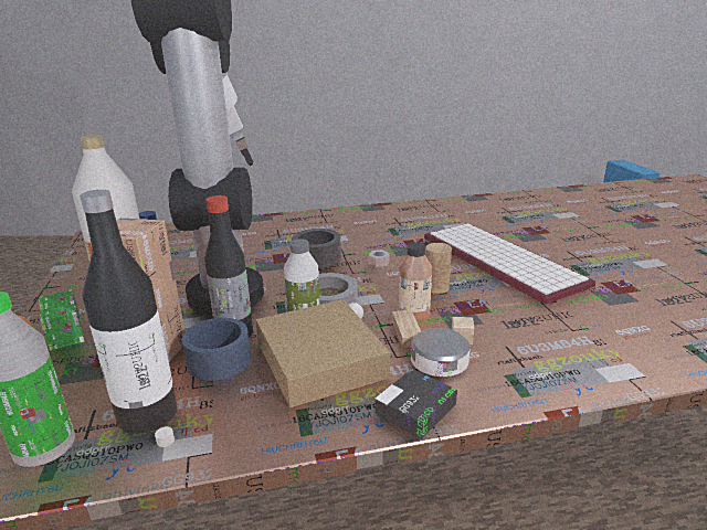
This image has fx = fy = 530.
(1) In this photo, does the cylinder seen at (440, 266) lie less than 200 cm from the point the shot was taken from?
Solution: Yes.
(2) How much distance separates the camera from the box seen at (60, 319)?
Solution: It's roughly 81.9 cm from the lens.
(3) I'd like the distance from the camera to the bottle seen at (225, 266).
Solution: It's roughly 78.2 cm from the lens.
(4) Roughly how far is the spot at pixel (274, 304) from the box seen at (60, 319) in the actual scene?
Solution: I'd say 34.1 cm.
